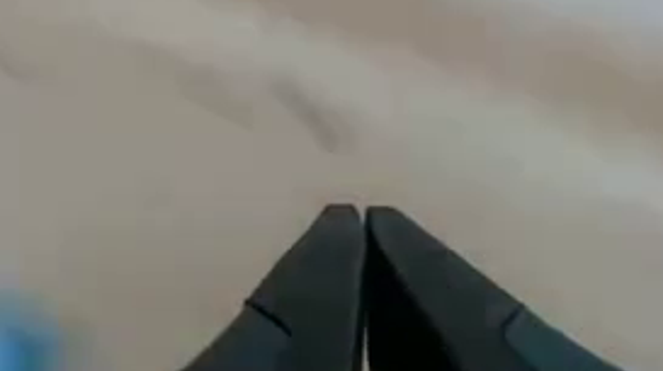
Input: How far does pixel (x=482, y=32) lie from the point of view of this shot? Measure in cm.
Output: 17.2 cm
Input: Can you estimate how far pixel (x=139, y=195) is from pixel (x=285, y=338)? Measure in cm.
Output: 9.4 cm
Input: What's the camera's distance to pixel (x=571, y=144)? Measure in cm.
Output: 16.9 cm
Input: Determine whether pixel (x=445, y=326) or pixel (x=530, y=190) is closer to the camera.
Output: Pixel (x=445, y=326)
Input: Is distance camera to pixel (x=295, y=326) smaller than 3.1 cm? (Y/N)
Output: N
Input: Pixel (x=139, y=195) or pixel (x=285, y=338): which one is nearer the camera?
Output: Pixel (x=285, y=338)
